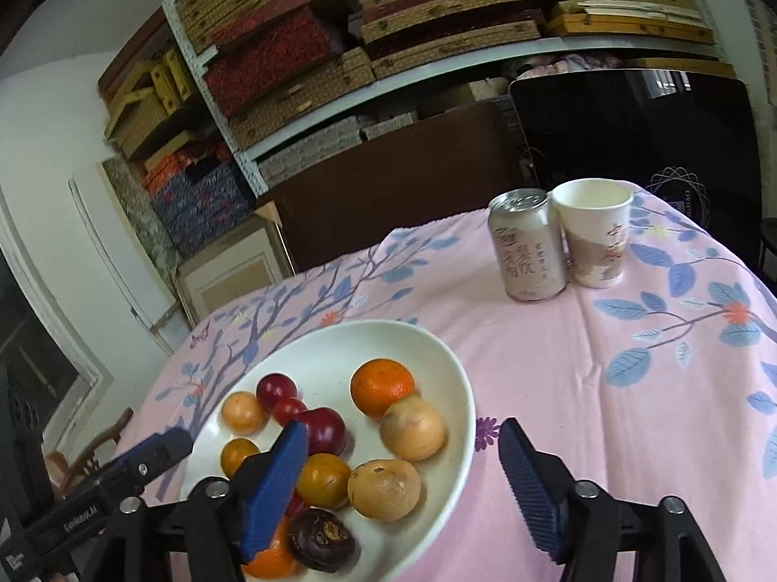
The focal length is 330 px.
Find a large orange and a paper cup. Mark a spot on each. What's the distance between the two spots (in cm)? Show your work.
Large orange: pixel (379, 383), depth: about 21.8 cm
Paper cup: pixel (593, 209), depth: about 20.5 cm
Gap across the image: about 20.4 cm
Depth gap = 21.8 - 20.5 = 1.3 cm
Total distance = sqrt(gap across the image^2 + depth gap^2) = sqrt(20.4^2 + 1.3^2) = 20.4 cm
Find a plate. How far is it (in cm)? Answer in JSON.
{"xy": [323, 358], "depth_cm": 31.0}
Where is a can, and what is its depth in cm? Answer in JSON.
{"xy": [522, 219], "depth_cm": 23.9}
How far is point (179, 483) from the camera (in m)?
0.274
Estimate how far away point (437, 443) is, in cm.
18.5
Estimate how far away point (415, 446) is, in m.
0.180
